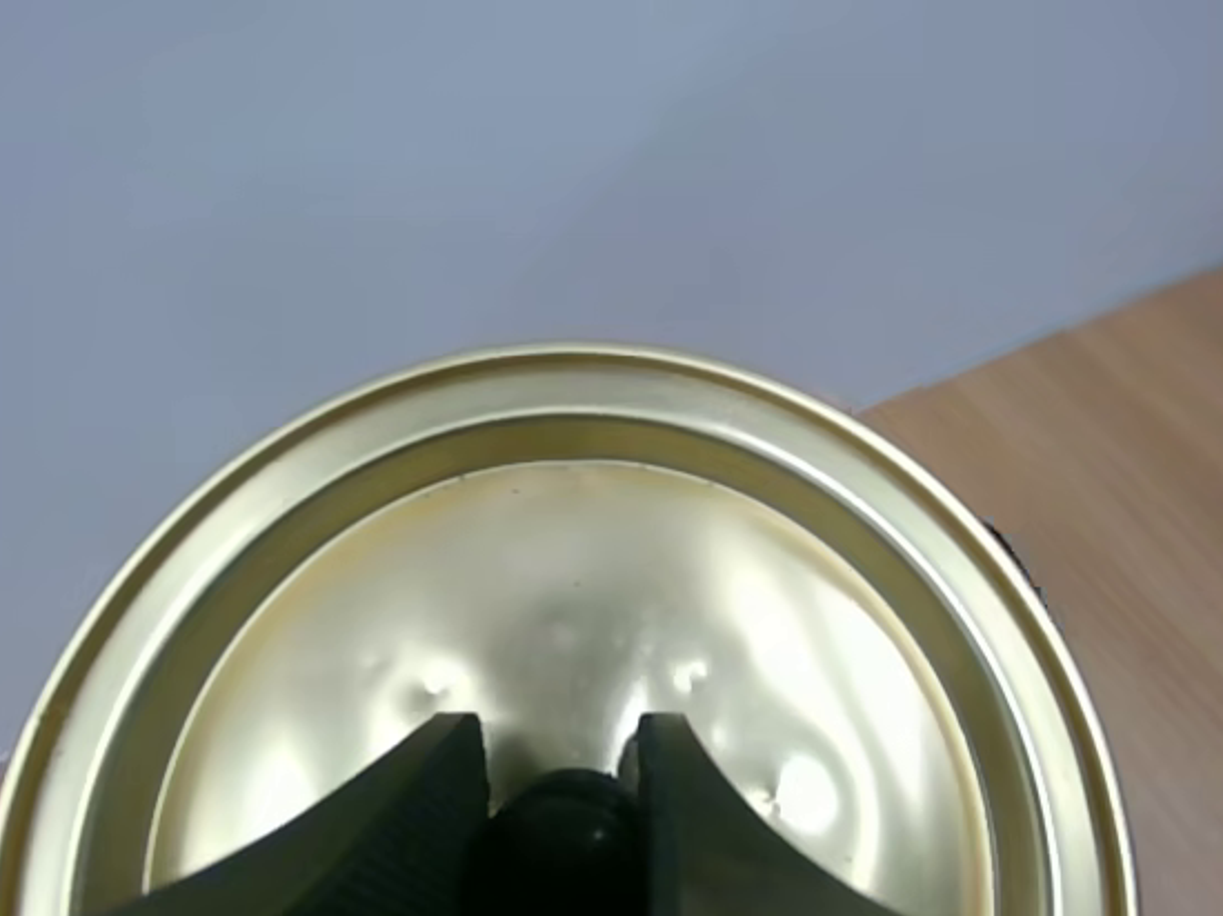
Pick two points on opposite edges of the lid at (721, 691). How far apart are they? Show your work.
Real size ~ 16.1 cm
Endpoints: (83, 626), (1098, 730)
Apparent size = sqrt((1098 - 83)**2 + (730 - 626)**2) = 1020 px
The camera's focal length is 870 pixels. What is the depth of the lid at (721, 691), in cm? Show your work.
Distance = focal length * real size / apparent size = 870 * 16.1 / 1020 = 13.7 cm
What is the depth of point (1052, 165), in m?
0.391
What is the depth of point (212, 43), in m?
0.213
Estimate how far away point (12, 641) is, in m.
0.337
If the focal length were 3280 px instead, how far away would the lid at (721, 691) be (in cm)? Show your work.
Distance = focal length * real size / apparent size = 3280 * 16.1 / 1020 = 51.8 cm
